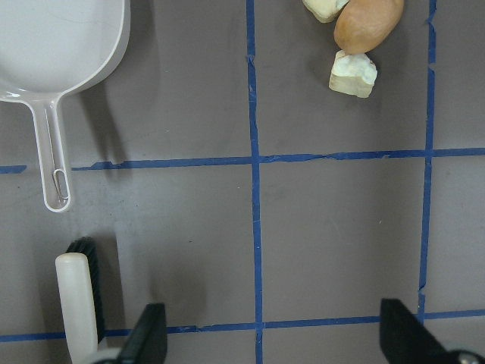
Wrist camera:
1. What is the length of the handle seen at (x=48, y=123) at its widest or tallest, whichever is longer? A rough figure will do. Spell it out.
Five inches.
2. i need the depth for the handle seen at (x=48, y=123)
A rough figure will do. Spell it out.
Sixteen inches.
